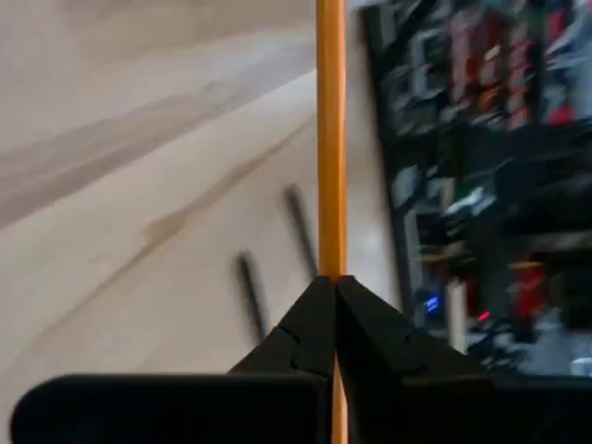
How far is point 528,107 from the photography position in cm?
54.0

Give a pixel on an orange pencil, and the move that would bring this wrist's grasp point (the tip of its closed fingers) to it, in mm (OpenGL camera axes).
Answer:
(329,137), offset (-1, 41, 7)

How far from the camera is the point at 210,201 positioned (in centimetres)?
25.9

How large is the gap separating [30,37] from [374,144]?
0.507m

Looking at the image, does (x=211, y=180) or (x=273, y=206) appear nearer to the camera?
(x=211, y=180)

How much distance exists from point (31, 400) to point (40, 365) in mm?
155

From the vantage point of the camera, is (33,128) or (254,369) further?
(33,128)

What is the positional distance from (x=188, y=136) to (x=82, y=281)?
0.345 feet

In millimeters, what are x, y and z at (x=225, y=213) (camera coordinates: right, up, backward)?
(-49, 5, -274)

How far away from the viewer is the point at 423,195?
2.126 feet

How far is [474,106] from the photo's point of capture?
1.845 feet

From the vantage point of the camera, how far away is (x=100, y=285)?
0.610ft

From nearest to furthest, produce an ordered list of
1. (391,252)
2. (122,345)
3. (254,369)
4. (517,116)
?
(254,369) → (122,345) → (517,116) → (391,252)

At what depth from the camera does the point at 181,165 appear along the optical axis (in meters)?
0.236

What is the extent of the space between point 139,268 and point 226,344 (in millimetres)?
96

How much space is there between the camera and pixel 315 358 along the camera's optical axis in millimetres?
62

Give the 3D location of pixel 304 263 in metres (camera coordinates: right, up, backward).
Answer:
(0.007, -0.040, -0.385)

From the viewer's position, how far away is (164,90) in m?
0.224
